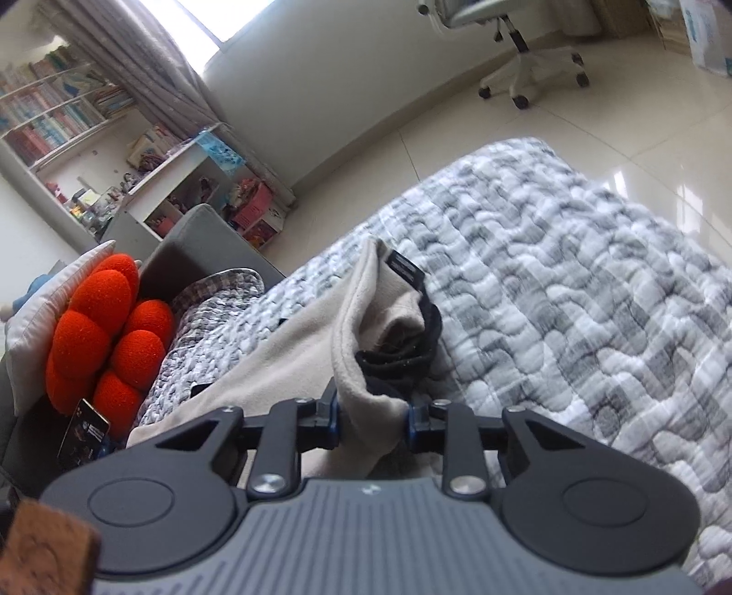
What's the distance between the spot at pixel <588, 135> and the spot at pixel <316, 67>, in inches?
58.7 inches.
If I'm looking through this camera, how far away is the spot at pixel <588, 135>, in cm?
80.9 centimeters.
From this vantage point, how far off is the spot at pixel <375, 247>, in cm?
18.0 centimeters.
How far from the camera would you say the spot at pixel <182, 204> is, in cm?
163.4 centimeters.
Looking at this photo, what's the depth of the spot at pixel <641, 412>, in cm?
10.1 centimeters.
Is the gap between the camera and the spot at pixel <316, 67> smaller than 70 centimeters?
No.
